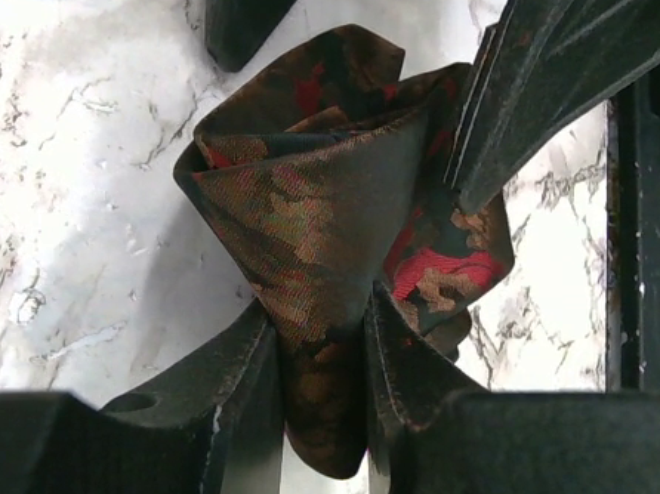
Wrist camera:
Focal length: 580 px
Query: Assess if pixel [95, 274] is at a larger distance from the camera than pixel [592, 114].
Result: No
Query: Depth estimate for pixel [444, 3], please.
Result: 239 millimeters
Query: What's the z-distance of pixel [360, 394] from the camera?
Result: 122 millimeters
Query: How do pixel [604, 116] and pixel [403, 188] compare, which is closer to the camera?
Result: Pixel [403, 188]
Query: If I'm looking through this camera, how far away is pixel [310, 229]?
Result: 107 millimeters
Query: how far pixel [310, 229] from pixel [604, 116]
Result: 225 millimeters
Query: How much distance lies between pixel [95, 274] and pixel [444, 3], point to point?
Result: 176 millimeters
